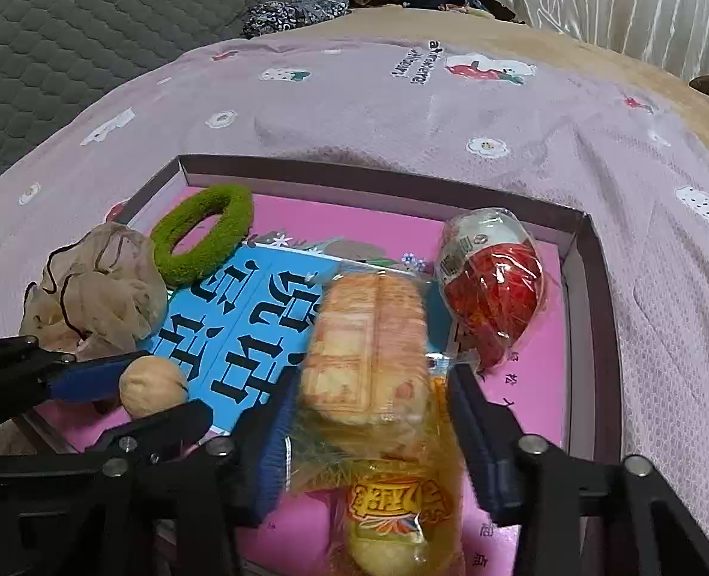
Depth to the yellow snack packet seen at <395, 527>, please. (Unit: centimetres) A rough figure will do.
Estimated at 10 cm.
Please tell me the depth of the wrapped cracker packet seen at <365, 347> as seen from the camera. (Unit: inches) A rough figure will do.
The camera is 4 in from the wrapped cracker packet seen at <365, 347>.
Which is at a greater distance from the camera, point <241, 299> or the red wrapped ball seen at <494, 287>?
I'd go with point <241, 299>.
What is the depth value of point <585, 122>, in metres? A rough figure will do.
Somewhere near 0.32 m.
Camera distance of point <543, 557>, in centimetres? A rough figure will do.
That's 4 cm.
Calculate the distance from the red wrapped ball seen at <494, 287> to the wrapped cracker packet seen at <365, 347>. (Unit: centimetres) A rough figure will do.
That's roughly 6 cm.
